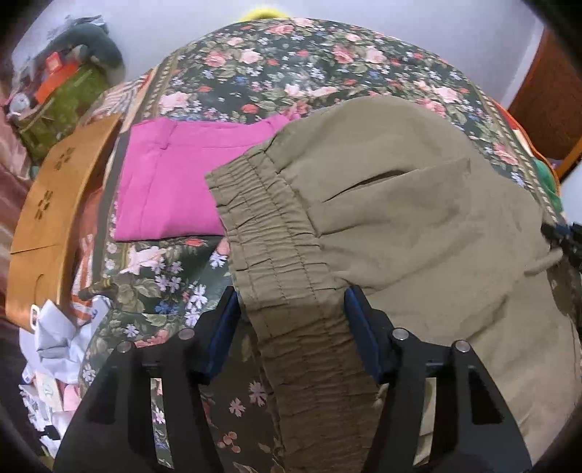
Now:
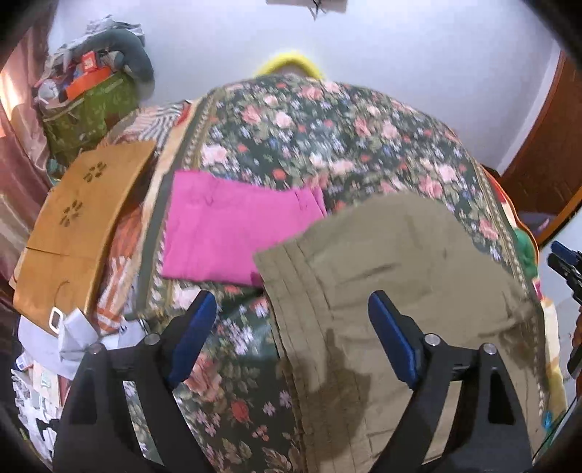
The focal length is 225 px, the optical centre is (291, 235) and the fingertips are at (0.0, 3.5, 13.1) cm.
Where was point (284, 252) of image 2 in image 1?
[246, 163]
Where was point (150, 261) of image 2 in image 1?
[103, 227]
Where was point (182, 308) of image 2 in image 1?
[130, 272]
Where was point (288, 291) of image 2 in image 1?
[252, 214]
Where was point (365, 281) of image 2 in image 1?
[367, 190]
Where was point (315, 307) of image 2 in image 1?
[293, 233]
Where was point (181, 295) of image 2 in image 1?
[136, 259]
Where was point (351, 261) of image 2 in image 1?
[342, 166]
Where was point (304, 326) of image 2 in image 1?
[275, 262]
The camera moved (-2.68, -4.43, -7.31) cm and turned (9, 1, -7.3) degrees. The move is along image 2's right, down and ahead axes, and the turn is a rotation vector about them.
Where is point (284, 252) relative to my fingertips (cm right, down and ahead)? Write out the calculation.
In image 1: (246, 163)
Lens distortion: small
Corrected for the turn = (246, 163) rotated by (-9, -1, 7.3) degrees = (251, 195)
Parallax in y = 195 - 252 = -57 px
Pixels from centre = 195 - 235 = -40 px
Depth = (focal length * move down - pixels from centre * move ahead) / parallax = (225 * (-4.43) - (-40) * (-7.31)) / (-57) = (-996.75 - 292.4) / (-57) = -1289.15 / (-57) = 22.6 cm
Right of the camera = (x - centre x) * depth / focal length = (284 - 291) * 22.6 / 225 = -0.7 cm
Down from the camera = (y - centre y) * depth / focal length = (252 - 235) * 22.6 / 225 = 1.7 cm
From the fingertips = (right, down, depth) - fingertips = (-0.7, 1.7, 22.6) - (0.0, 3.5, 13.1) = (-0.7, -1.8, 9.5) cm
Would closing now pinch that exact spot? no
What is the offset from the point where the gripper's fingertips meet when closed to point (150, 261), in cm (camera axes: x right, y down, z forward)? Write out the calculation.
In image 1: (103, 227)
Lens distortion: too large to triangulate
Estimated depth: about 26.7 cm
Right of the camera: about -19.8 cm
Down from the camera: about 3.6 cm
From the fingertips = (right, down, depth) - fingertips = (-19.8, 3.6, 26.7) - (0.0, 3.5, 13.1) = (-19.8, 0.1, 13.6) cm
Would closing now pinch that exact spot? no
